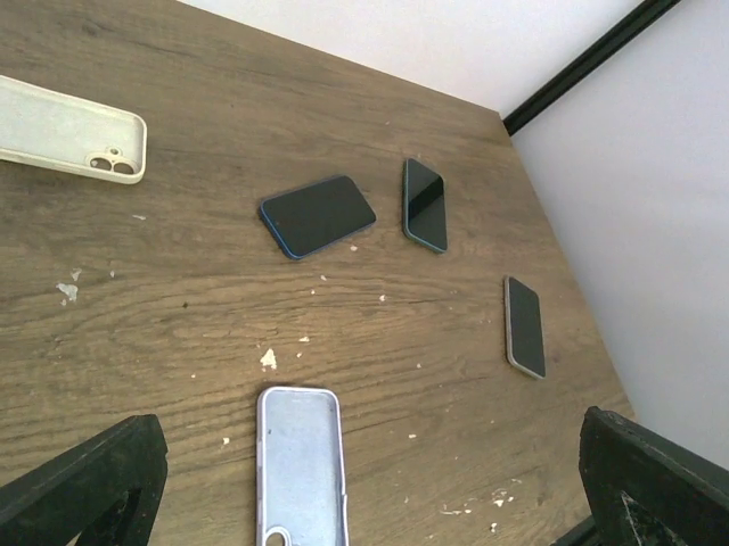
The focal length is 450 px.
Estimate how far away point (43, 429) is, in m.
0.287
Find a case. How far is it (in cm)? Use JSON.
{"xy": [302, 491], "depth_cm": 36.1}
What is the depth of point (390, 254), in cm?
54.8
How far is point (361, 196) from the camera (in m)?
0.553
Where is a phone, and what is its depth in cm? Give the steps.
Pixel: (308, 218)
Edges: (304, 186), (330, 243)
Span in the image = sqrt((330 - 304)^2 + (243 - 186)^2) = 63 px
Real span: about 7.3 cm
Depth = focal length * real span / span in the image = 450 * 7.3 / 63 = 52.1 cm
